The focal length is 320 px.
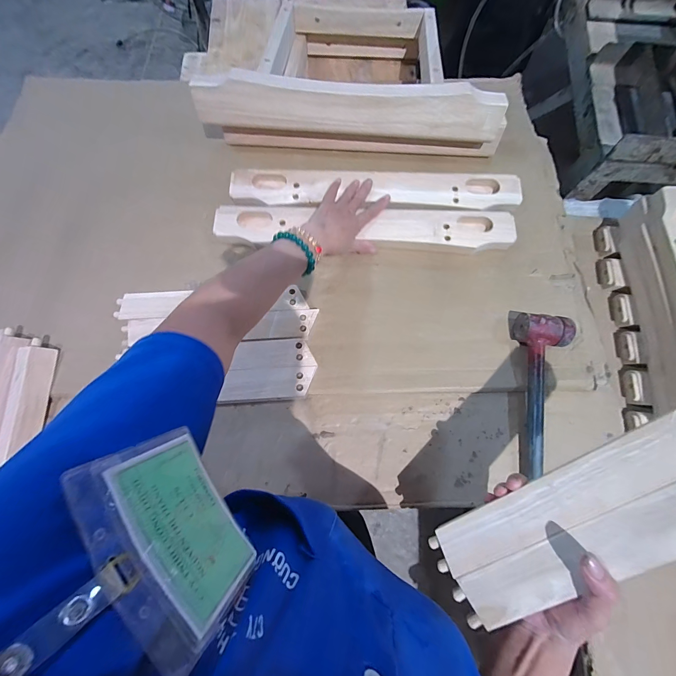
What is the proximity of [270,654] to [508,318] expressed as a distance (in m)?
0.488

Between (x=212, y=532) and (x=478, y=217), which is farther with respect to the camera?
(x=478, y=217)

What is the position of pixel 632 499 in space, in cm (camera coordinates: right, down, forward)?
(24.7, 13.5, 26.5)

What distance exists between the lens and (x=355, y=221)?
1.621 ft

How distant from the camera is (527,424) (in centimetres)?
44.6

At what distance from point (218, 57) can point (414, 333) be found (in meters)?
0.773

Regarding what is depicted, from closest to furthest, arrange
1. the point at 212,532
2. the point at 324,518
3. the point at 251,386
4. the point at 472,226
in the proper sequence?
the point at 212,532 < the point at 324,518 < the point at 251,386 < the point at 472,226

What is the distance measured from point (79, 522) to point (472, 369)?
1.528 ft

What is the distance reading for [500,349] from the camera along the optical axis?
0.482 m

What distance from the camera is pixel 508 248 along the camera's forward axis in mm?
520

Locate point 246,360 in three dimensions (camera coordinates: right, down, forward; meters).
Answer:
(-0.132, 0.032, 0.456)

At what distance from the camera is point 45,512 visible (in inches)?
5.28

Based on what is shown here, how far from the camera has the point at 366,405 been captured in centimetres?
47.3

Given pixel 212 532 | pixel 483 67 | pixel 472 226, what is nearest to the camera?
pixel 212 532

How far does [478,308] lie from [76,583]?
1.716 feet

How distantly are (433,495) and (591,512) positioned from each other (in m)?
0.192

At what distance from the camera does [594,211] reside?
2.162ft

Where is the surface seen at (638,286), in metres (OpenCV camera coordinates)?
(0.539, -0.093, 0.567)

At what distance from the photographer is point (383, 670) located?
0.603 feet

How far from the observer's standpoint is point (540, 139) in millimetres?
597

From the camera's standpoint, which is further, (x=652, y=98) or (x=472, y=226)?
(x=652, y=98)

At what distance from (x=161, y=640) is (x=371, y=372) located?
0.383 meters

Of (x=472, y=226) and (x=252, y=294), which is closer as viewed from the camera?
(x=252, y=294)
